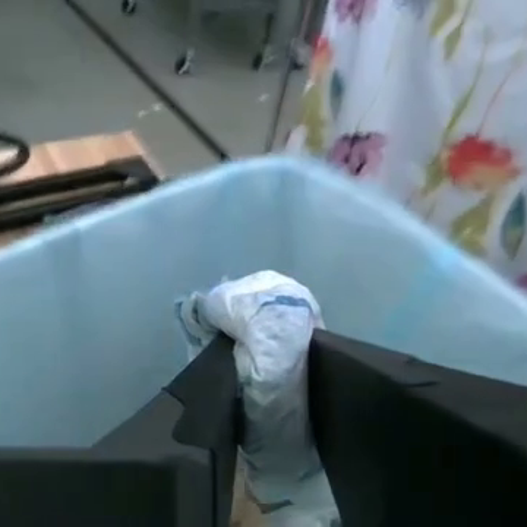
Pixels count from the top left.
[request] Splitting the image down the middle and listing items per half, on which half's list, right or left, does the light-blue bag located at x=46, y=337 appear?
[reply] left
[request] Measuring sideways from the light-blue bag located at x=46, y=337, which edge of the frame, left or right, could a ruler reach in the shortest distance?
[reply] left
